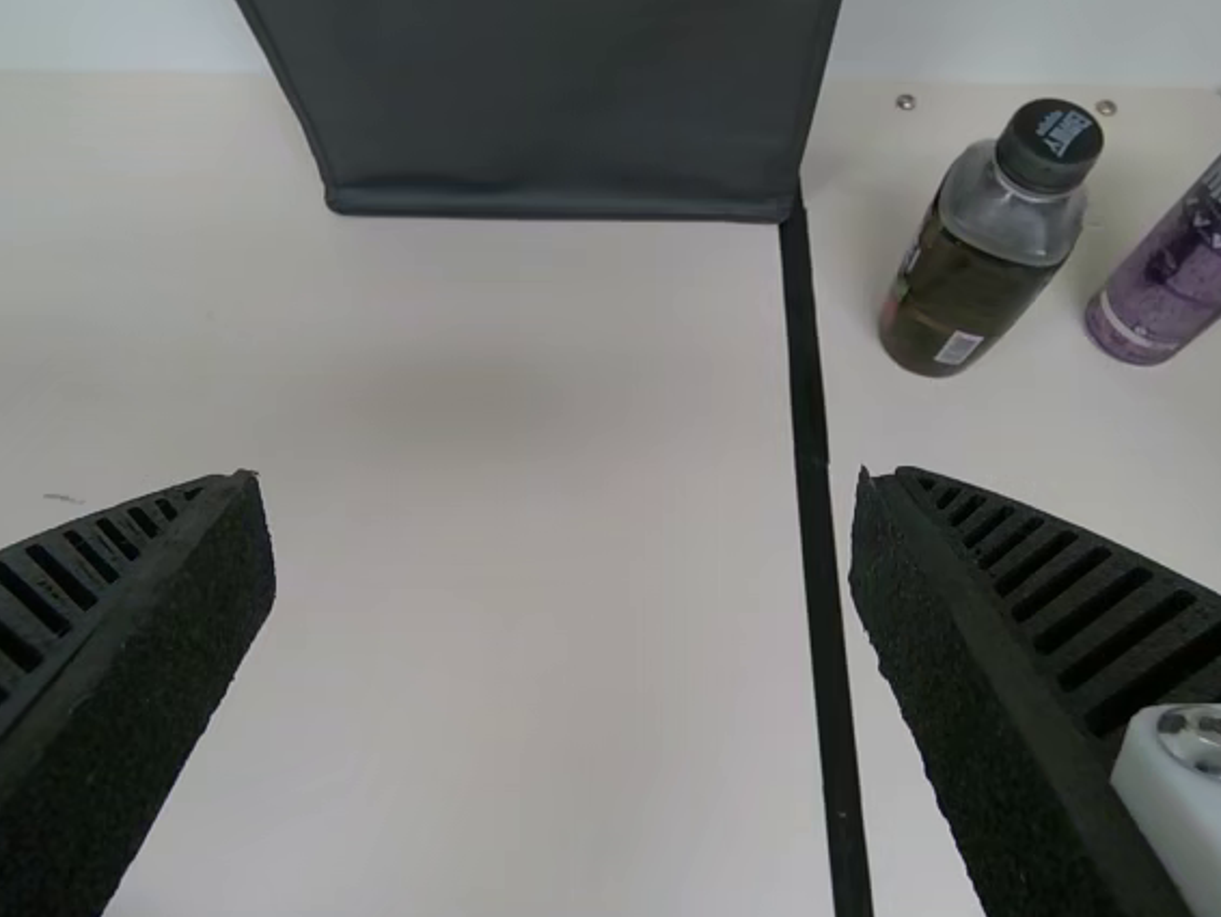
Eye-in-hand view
1. Determine the physical width of the bottle near (1002, 223). (in mm)
64 mm
2. I want to know how far the bottle near (1002, 223) is from the camera. (in mm)
378 mm
